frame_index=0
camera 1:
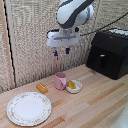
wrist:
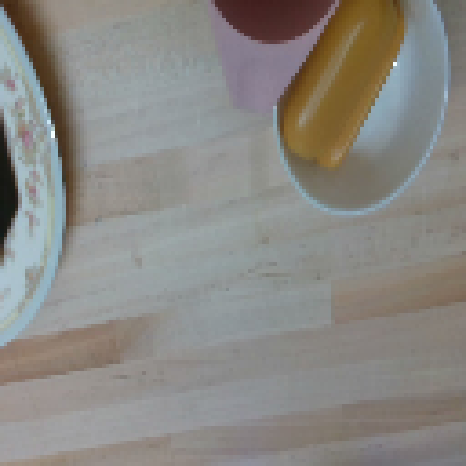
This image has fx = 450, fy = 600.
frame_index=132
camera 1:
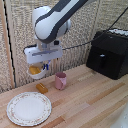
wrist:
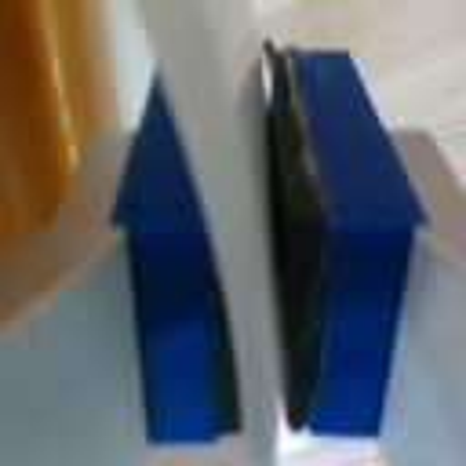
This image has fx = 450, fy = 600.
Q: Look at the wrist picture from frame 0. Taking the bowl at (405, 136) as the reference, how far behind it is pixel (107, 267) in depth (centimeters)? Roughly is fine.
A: 7
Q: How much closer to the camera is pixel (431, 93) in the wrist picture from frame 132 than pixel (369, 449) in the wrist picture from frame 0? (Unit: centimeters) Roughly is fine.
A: 15
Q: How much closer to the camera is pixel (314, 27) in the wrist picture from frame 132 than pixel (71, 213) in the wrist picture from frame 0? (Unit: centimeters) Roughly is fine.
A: 10
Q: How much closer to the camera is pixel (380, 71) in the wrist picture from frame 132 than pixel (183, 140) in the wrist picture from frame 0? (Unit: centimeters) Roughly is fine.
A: 6
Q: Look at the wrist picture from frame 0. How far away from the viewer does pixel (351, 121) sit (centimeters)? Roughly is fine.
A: 31
